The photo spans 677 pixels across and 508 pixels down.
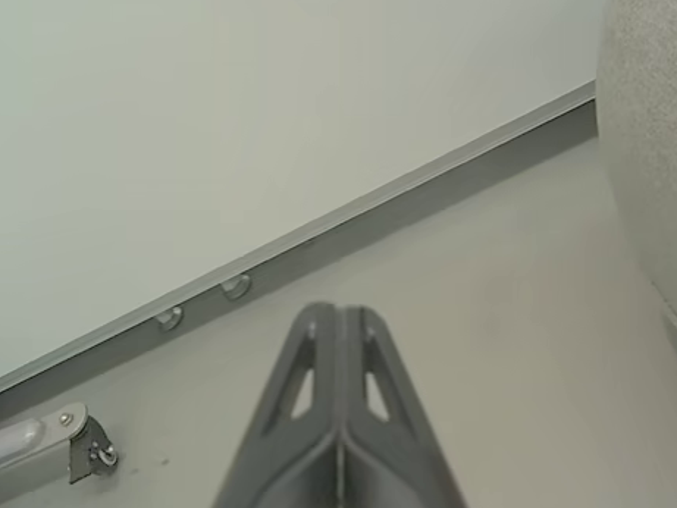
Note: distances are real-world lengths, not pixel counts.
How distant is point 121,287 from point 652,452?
22.47 inches

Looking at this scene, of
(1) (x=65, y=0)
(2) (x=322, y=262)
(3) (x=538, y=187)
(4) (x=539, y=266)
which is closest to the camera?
(1) (x=65, y=0)

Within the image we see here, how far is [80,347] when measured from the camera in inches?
34.35

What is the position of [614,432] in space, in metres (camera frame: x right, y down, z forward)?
(0.210, 0.136, 0.552)

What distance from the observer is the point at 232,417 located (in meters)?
0.761

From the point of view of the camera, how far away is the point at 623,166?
417 mm

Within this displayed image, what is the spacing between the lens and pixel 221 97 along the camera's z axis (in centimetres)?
69.1

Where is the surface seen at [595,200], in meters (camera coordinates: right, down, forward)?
(0.254, -0.052, 0.721)

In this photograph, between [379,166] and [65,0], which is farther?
[379,166]

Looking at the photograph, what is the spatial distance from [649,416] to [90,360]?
2.319 feet

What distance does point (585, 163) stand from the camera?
0.762 m

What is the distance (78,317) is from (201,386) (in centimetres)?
17.1

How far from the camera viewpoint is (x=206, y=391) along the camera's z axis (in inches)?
31.95

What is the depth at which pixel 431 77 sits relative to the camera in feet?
2.316

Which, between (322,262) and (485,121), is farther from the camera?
(322,262)

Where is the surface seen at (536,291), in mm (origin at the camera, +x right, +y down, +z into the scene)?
(185, 36, 679)

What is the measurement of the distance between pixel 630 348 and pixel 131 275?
52.4cm

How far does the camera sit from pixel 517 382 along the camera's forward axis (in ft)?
2.050

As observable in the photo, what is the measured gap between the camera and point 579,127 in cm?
80.1

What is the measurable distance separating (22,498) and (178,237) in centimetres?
37.3

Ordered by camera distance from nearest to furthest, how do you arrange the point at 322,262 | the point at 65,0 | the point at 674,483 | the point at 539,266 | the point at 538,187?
the point at 674,483
the point at 65,0
the point at 539,266
the point at 538,187
the point at 322,262

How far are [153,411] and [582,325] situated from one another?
0.487 metres

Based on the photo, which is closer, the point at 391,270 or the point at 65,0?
the point at 65,0
